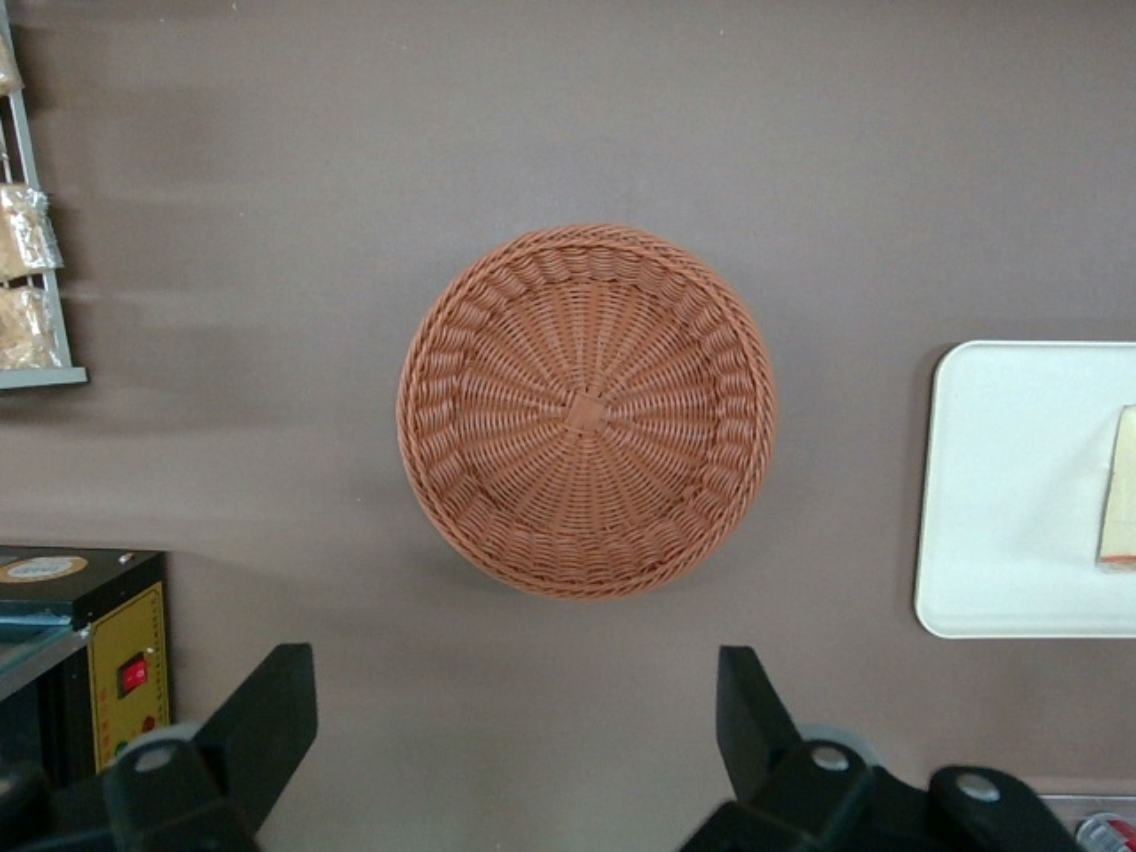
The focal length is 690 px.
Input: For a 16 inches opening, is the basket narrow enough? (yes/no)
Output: yes
